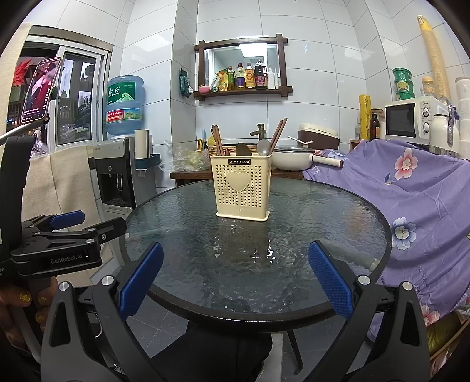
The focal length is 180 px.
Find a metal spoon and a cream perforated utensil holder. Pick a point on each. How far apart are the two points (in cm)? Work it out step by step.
Metal spoon: at (263, 146), depth ≈ 43.4 cm
Cream perforated utensil holder: at (242, 179), depth ≈ 42.0 cm
Difference across the image ≈ 9.9 cm
Depth difference = 43.4 - 42.0 = 1.4 cm
Total distance = √(difference across the image² + depth difference²) = √(9.9² + 1.4²) = 10.0 cm
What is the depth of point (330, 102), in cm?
118.7
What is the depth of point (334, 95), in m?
1.16
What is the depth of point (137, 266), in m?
0.08
